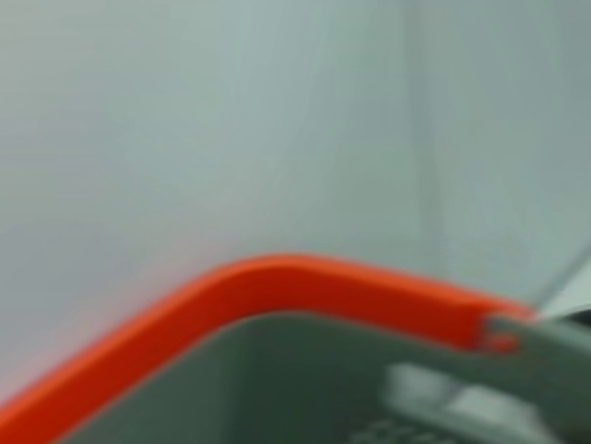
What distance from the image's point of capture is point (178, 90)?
445 millimetres

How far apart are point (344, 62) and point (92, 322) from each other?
0.172 metres

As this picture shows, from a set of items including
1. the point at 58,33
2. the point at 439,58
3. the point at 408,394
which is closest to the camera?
the point at 58,33

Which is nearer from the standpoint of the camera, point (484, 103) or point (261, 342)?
point (261, 342)

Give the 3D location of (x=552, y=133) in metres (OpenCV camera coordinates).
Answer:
(0.159, -0.055, 0.673)

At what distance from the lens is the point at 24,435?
1.360 feet

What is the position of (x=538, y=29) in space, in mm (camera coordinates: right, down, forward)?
(140, -111, 630)

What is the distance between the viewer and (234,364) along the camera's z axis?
0.478 m

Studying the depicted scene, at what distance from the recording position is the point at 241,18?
0.461 m

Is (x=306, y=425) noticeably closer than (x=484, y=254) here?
Yes

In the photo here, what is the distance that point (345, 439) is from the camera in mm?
484

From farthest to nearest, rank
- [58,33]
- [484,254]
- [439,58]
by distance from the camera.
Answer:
1. [484,254]
2. [439,58]
3. [58,33]

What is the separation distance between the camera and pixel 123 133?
43.0cm

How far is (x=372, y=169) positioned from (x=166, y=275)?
0.451 feet

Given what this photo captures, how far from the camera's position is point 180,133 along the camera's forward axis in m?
0.452

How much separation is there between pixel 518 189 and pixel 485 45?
10.5cm

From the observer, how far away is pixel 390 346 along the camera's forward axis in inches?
17.38

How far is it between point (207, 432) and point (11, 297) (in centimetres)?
11.7

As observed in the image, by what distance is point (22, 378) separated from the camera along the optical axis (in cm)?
42.2

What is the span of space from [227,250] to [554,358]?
16.2 centimetres

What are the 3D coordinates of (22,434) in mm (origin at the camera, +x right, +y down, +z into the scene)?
(-102, 79, 414)

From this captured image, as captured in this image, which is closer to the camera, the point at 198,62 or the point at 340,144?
the point at 198,62

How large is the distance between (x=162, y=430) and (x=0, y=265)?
0.107 meters
